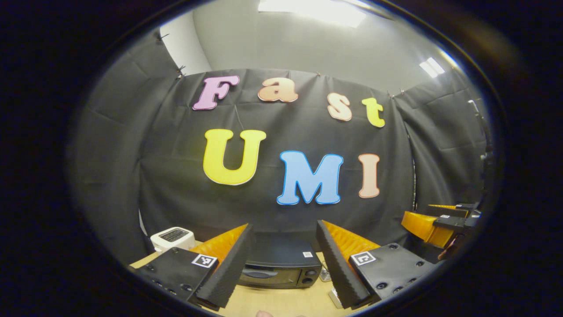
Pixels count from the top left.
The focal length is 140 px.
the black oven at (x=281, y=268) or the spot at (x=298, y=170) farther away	the spot at (x=298, y=170)
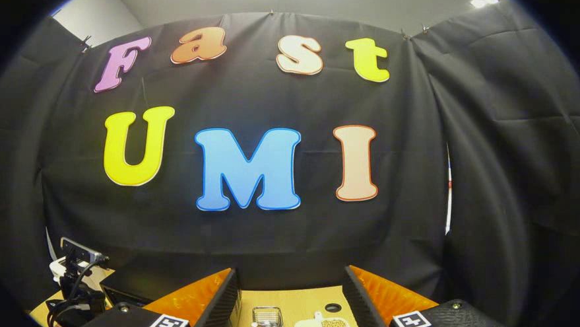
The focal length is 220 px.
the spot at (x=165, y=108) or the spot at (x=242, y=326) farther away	the spot at (x=165, y=108)
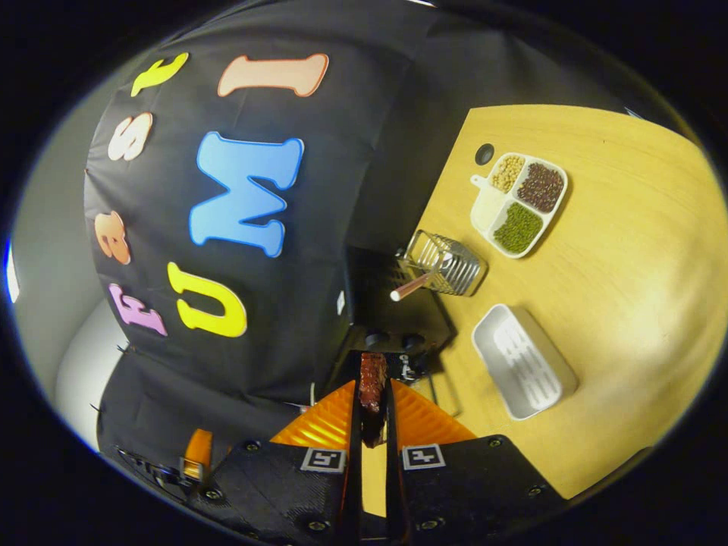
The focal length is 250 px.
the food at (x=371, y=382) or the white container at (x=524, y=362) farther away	the white container
